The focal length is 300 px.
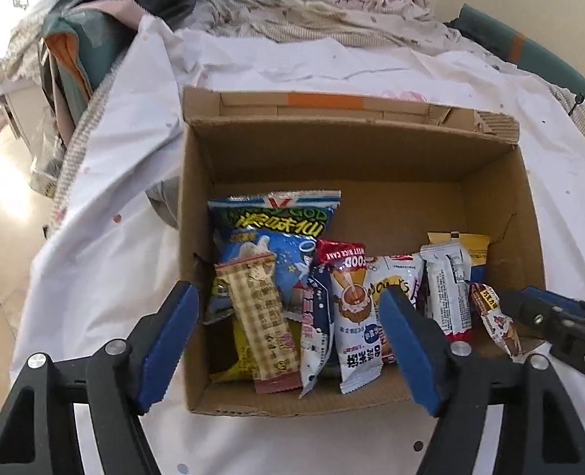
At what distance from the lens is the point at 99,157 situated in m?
0.330

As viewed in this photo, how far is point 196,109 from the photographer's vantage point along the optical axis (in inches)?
7.64

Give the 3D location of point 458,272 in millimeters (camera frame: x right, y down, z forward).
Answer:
(139, 32, 223)

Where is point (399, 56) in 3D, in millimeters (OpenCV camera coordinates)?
(295, -483, 666)

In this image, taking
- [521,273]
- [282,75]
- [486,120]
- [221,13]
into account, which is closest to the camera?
[521,273]

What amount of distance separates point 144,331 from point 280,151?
171mm

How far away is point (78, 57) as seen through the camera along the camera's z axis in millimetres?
294

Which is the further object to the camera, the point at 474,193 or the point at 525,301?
the point at 474,193

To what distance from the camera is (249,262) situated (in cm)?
18.3

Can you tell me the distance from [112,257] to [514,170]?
40.1cm

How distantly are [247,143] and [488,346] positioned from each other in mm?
256

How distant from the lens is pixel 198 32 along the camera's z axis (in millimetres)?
491

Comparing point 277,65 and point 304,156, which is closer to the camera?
point 304,156

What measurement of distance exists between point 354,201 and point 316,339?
0.486 ft

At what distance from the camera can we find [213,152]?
0.213m

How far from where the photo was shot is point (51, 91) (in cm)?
36.0

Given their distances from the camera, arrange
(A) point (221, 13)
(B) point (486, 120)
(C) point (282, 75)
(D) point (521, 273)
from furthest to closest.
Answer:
(A) point (221, 13) → (C) point (282, 75) → (B) point (486, 120) → (D) point (521, 273)

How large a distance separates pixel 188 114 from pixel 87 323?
21.8 cm

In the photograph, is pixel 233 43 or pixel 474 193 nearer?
pixel 474 193

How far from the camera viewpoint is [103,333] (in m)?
0.229

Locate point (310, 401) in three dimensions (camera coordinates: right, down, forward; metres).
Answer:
(0.012, 0.102, 0.165)

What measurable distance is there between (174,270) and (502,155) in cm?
33.5

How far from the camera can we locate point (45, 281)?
0.738ft
